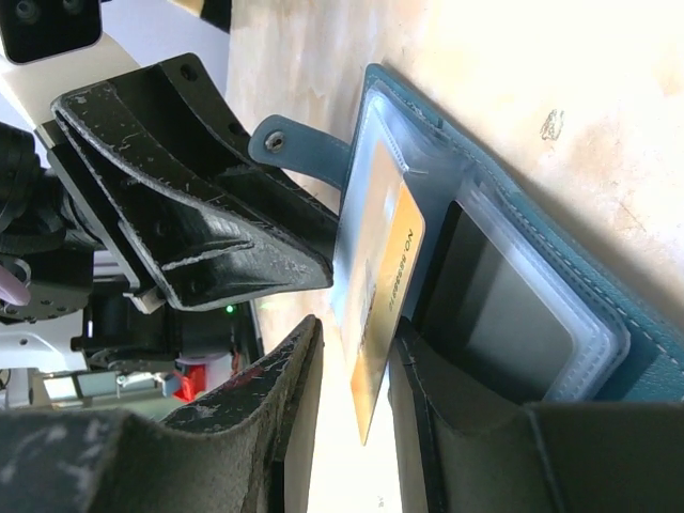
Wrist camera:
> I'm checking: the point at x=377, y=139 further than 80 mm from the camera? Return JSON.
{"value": true}
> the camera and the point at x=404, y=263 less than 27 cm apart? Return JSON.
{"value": true}
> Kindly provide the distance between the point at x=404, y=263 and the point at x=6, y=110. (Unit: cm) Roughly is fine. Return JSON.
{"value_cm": 64}
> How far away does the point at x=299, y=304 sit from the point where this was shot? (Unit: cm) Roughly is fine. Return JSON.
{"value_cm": 32}
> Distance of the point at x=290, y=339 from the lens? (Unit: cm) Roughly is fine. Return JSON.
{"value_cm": 12}
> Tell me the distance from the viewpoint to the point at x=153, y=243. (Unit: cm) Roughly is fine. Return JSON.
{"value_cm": 20}
